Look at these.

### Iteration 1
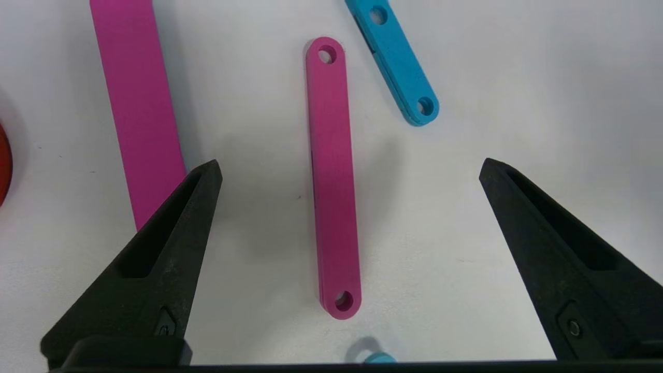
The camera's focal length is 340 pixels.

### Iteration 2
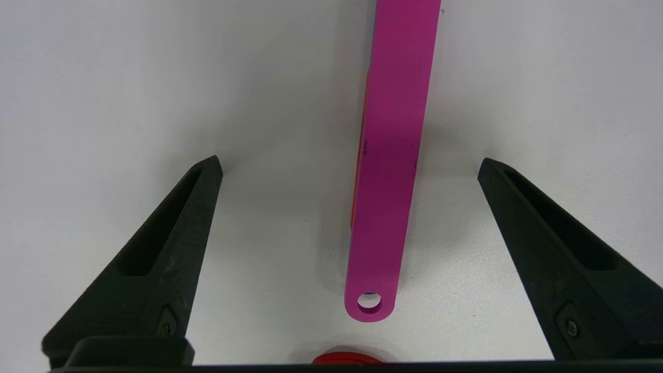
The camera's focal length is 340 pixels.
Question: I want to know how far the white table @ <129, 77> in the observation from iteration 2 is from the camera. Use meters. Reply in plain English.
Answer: Somewhere near 0.121 metres.

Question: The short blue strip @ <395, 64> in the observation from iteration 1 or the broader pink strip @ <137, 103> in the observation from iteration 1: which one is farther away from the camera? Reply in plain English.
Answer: The short blue strip is further.

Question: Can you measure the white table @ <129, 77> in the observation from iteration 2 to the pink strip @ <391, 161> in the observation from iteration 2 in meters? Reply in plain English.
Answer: roughly 0.099 metres

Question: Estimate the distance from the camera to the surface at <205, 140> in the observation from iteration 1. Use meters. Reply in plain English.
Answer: Somewhere near 0.139 metres.

